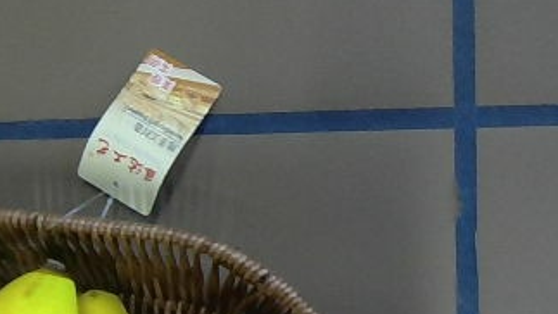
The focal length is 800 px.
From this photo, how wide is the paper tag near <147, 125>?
4.1 cm
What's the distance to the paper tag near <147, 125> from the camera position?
38.2 cm
